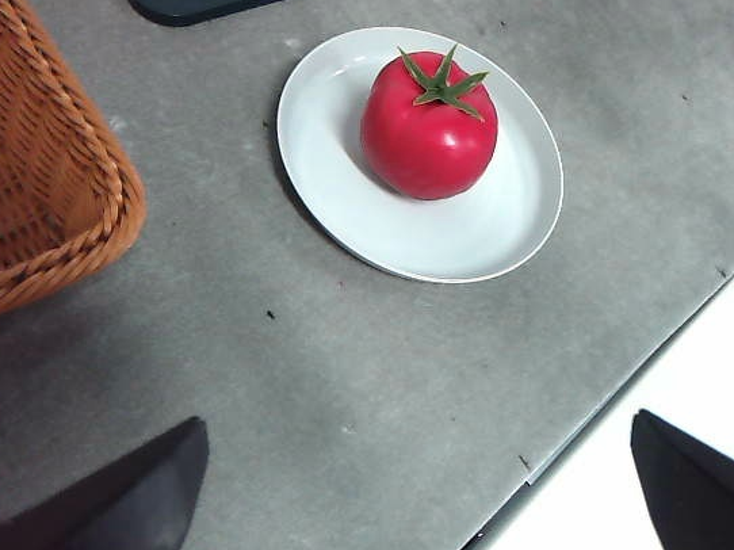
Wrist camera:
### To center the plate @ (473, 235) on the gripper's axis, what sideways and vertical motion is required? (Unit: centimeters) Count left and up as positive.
(-3.1, -3.7)

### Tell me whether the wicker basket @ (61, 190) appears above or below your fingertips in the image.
above

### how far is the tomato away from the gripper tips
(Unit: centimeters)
23.2

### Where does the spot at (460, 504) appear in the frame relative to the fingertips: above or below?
below

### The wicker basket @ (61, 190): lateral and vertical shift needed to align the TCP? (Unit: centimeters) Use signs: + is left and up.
(+16.6, +1.1)

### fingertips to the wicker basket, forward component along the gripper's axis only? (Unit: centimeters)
17.6

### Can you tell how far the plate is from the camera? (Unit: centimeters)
38.7

